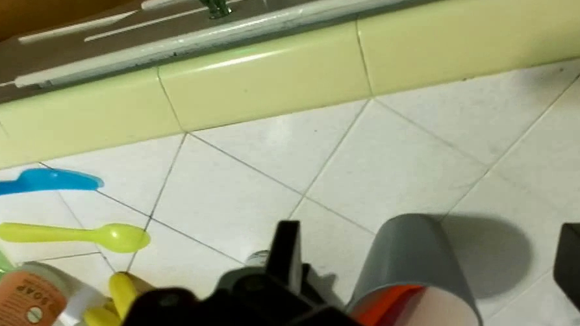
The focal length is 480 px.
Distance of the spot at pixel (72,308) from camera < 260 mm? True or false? false
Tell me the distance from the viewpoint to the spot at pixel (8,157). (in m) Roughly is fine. 0.44 m
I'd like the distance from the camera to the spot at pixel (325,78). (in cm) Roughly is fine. 33 cm
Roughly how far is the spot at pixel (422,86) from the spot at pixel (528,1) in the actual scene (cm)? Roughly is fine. 8 cm
